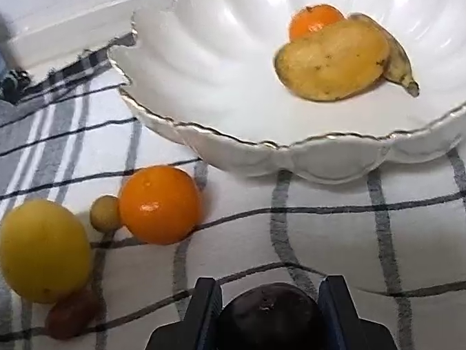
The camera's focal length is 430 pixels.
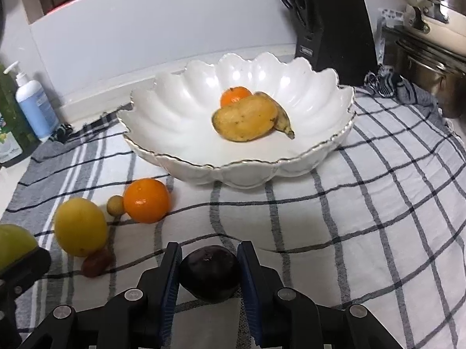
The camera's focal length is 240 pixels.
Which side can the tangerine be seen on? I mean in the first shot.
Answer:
left
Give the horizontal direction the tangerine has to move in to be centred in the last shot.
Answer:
right
